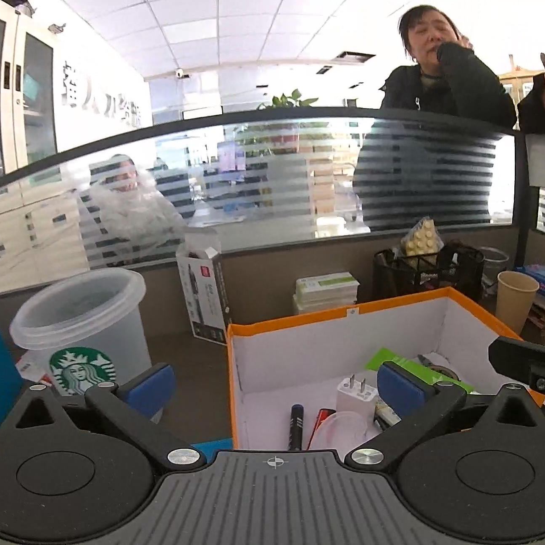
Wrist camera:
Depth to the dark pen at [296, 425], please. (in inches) 12.3 inches
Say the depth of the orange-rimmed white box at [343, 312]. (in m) 0.353 meters
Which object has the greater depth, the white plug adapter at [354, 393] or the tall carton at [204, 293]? the tall carton
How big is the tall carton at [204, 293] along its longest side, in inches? 6.9 inches
